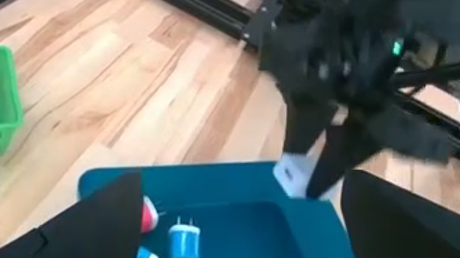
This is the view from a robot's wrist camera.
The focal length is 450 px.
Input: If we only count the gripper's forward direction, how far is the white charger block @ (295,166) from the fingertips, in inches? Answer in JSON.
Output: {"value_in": 10.3}
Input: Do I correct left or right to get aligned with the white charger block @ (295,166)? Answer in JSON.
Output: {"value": "right"}
